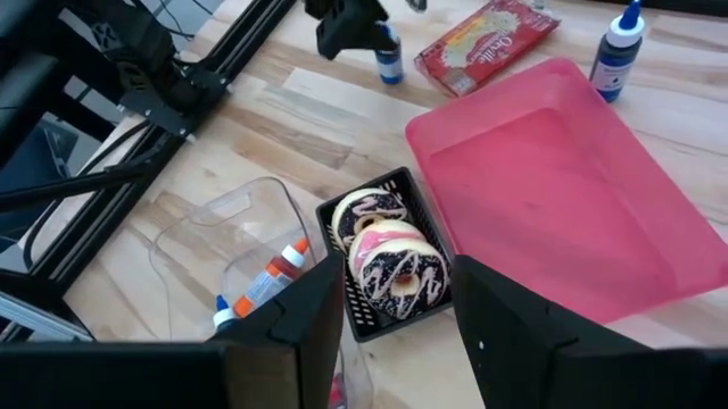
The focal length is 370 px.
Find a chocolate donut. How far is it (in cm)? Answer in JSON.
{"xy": [405, 274], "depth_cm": 34.5}
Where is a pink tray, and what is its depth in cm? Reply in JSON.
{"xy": [564, 209], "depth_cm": 38.3}
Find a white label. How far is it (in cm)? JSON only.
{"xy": [610, 75], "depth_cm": 37.9}
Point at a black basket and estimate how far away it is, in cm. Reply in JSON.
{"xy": [372, 324], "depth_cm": 36.5}
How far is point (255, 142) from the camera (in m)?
0.564
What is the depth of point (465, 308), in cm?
9.4
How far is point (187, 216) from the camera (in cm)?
54.5
